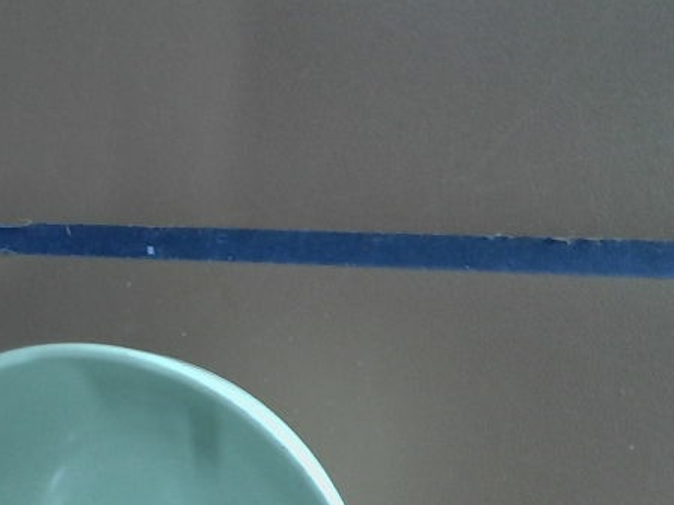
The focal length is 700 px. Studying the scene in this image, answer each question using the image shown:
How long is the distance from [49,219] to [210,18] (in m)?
0.08

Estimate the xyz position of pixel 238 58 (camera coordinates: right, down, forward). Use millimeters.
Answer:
(-29, -57, 204)

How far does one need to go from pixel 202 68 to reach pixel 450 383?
0.382ft

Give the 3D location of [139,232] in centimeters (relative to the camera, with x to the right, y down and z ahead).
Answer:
(-6.0, -0.6, 20.7)

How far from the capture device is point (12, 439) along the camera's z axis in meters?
0.18

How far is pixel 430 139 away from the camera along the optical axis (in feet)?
0.65

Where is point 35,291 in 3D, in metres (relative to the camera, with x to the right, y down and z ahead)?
(-0.093, 0.012, 0.210)

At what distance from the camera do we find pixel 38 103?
0.690ft

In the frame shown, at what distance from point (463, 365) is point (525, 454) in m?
0.03

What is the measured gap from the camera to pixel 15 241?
21.1cm

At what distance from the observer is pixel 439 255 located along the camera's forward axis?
0.20 m

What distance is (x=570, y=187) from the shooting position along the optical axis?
7.68 inches

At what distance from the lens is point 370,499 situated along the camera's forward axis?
200mm

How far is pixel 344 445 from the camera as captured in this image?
201mm

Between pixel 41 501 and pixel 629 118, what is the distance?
0.20 m

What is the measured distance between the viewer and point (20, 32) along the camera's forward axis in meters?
0.21

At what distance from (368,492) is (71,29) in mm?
164

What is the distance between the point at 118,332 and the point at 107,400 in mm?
25
